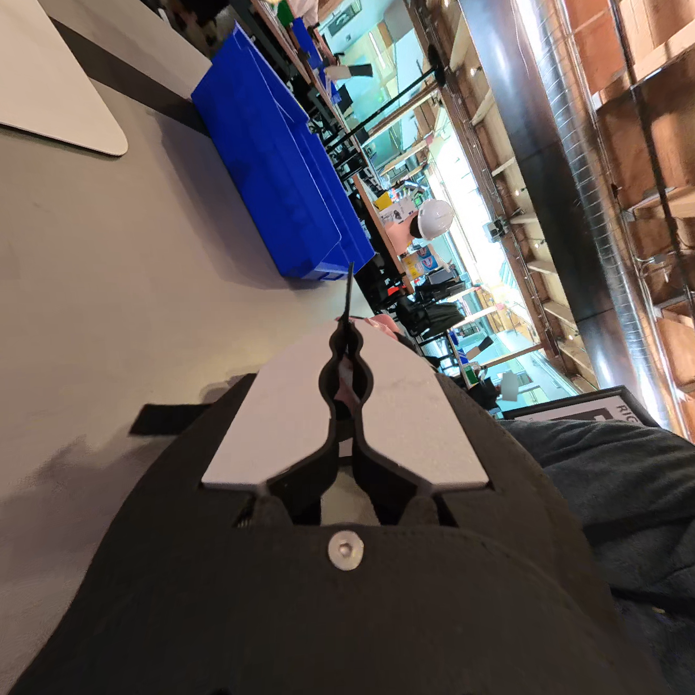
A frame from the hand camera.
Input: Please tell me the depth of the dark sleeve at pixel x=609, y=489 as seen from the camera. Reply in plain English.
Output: I'd estimate 32.3 cm.
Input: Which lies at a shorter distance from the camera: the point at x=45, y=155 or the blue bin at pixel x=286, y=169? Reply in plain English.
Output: The point at x=45, y=155, I think.
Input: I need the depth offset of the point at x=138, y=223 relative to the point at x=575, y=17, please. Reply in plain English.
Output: That's about -273.9 cm.
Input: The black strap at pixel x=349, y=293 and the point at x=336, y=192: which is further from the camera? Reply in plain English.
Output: The point at x=336, y=192 is the farther one.
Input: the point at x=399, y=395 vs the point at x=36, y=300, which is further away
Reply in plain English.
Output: The point at x=36, y=300 is the more distant one.
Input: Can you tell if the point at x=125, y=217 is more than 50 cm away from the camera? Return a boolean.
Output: false
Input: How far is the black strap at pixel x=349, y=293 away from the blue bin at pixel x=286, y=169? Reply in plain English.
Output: My estimate is 30.1 cm.
